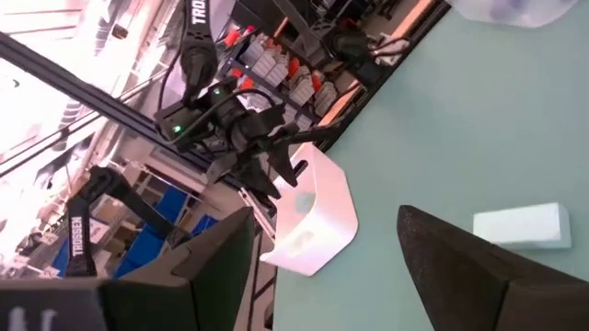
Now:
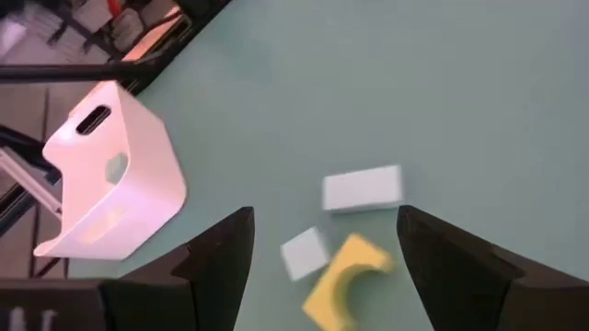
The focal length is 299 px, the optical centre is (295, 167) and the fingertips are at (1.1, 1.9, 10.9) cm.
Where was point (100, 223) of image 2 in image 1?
[296, 243]
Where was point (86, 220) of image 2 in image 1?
[287, 239]
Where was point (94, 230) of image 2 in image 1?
[292, 248]
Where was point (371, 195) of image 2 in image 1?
[528, 232]
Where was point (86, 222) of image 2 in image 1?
[288, 241]
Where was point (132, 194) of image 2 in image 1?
[317, 223]
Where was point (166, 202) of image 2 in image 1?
[341, 233]
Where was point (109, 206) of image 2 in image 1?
[302, 230]
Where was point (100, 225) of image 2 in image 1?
[296, 245]
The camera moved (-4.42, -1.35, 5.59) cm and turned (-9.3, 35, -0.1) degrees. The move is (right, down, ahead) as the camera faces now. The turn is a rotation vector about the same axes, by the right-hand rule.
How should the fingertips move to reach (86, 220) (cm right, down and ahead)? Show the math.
Match in image 1: (287, 239)
Lens distortion: small
With the camera's turn undone = (287, 239) rotated by (9.3, -35, 0.1) degrees = (77, 198)
Parallax in y = 198 − 220 = -22 px
Pixels from centre = 198 − 167 = 31 px
Depth = (focal length × move down − pixels from centre × move ahead) / parallax = (299 × (-1.35) − 31 × 5.59) / (-22) = (-403.65 − 173.29) / (-22) = -576.94 / (-22) = 26.2 cm
Right of the camera ≈ -18.6 cm
Down from the camera ≈ 4.7 cm
From the fingertips = (right, down, depth) − fingertips = (-18.6, 4.7, 26.2) − (1.1, 1.9, 10.9) = (-19.7, 2.8, 15.3) cm
Between the fingers? no
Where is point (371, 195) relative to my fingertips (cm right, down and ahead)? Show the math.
Match in image 1: (528, 232)
Lens distortion: small
With the camera's turn undone = (528, 232) rotated by (9.3, -35, 0.1) degrees = (308, 173)
Parallax in x = 308 − 371 = -63 px
Pixels from centre = 308 − 295 = 13 px
Depth = (focal length × move right − pixels from centre × move ahead) / parallax = (299 × (-4.42) − 13 × 5.59) / (-63) = (-1321.58 − 72.67) / (-63) = -1394.25 / (-63) = 22.1 cm
Right of the camera = (x − centre x) × depth / focal length = (371 − 295) × 22.1 / 299 = 5.6 cm
Down from the camera = (y − centre y) × depth / focal length = (195 − 167) × 22.1 / 299 = 2.1 cm
From the fingertips = (right, down, depth) − fingertips = (5.6, 2.1, 22.1) − (1.1, 1.9, 10.9) = (4.5, 0.2, 11.2) cm
Between the fingers? no
